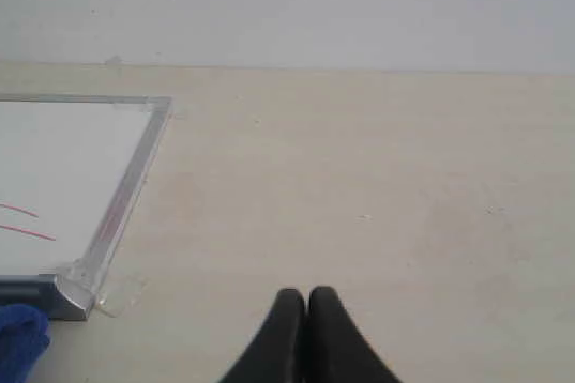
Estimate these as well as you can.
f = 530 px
In the left-right direction, how far is the blue cloth at pixel (9, 337) from the fingers? (in mm) A rough figure will do. 162 mm to the left.
Work out how far left or right the whiteboard at pixel (51, 161) is from the claw. (in mm) A rough figure will do. 228 mm to the left.
According to the camera on the gripper, do we move up or down to point at the blue cloth at pixel (9, 337)? Down.
What is the forward (approach-axis) distance from the jaw tips to the blue cloth at pixel (9, 337)? (in mm) A rough figure will do. 143 mm.
